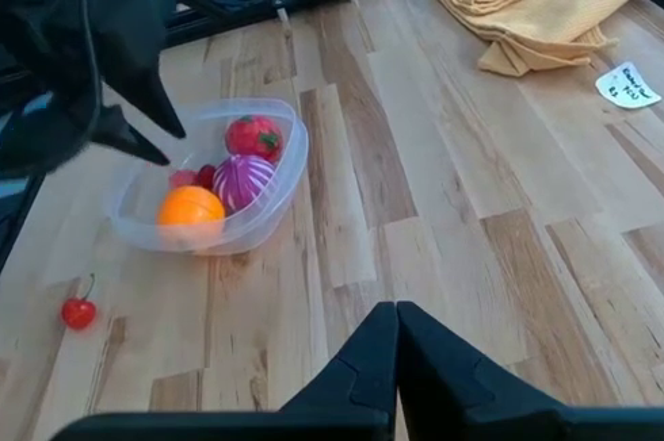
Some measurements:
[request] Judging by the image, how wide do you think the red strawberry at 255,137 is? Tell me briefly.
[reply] About 5.3 centimeters, judging by the image.
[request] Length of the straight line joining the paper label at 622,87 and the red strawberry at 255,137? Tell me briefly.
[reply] approx 33.9 centimeters
